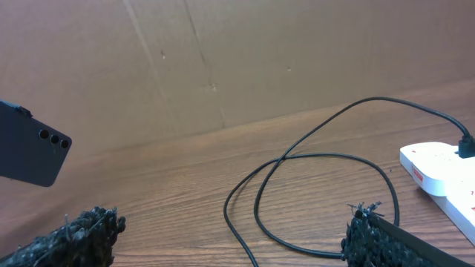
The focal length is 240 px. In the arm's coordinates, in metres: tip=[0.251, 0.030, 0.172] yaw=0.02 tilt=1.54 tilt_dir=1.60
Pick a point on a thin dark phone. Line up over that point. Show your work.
Thin dark phone: pixel (35, 145)
Going straight down, the gripper lands: below the image
Error right in the image ≈ -0.268 m
Error up in the image ≈ 0.192 m
Image right, in the arm's axes = (cos(yaw), sin(yaw)) = (cos(0.02), sin(0.02)) = (1.000, 0.020)
Image up, in the arm's axes = (-sin(yaw), cos(yaw)) = (-0.020, 1.000)
Move = error right · image right + error up · image up = -0.268 · (1.000, 0.020) + 0.192 · (-0.020, 1.000) = (-0.272, 0.187) m
Target = tip + move = (0.251, 0.030) + (-0.272, 0.187) = (-0.021, 0.217) m
Distance to move = √((-0.272)² + 0.187²) = 0.330 m
Already lined up (within 0.02 m)? 0.330 ≥ 0.02, so no
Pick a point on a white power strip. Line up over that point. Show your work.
White power strip: pixel (442, 171)
Going straight down, the gripper lands: below the image
Error right in the image ≈ 0.195 m
Error up in the image ≈ 0.149 m
Image right, in the arm's axes = (cos(yaw), sin(yaw)) = (cos(0.02), sin(0.02)) = (1.000, 0.020)
Image up, in the arm's axes = (-sin(yaw), cos(yaw)) = (-0.020, 1.000)
Move = error right · image right + error up · image up = 0.195 · (1.000, 0.020) + 0.149 · (-0.020, 1.000) = (0.192, 0.153) m
Target = tip + move = (0.251, 0.030) + (0.192, 0.153) = (0.443, 0.183) m
Distance to move = √(0.192² + 0.153²) = 0.246 m
Already lined up (within 0.02 m)? 0.246 ≥ 0.02, so no
